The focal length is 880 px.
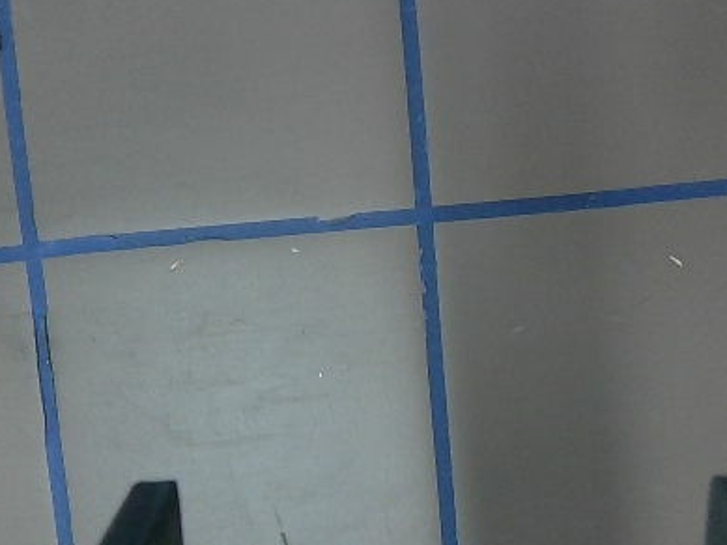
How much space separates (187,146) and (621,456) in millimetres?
322

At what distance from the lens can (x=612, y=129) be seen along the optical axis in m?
0.51

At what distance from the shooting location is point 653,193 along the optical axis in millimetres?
514

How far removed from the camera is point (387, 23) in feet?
1.69

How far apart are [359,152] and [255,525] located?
23.9cm

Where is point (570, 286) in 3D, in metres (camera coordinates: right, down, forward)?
(0.124, 0.008, 0.521)

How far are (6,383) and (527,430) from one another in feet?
1.05

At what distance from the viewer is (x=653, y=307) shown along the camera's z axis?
51.9 centimetres

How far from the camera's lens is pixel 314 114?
52.0 cm

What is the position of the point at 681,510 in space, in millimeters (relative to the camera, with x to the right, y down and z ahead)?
(194, 146, 528)

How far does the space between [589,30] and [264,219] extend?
22.1cm

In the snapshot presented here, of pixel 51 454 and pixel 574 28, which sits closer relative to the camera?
pixel 574 28

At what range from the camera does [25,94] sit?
52.8 centimetres

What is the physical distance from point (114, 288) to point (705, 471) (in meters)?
0.38

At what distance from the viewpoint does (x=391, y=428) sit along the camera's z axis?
1.747ft

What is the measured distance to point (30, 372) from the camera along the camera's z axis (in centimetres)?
54.0

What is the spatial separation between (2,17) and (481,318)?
337 mm

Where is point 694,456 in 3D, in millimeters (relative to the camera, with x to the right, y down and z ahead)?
(201, 112, 525)

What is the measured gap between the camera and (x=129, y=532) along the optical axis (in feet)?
0.41
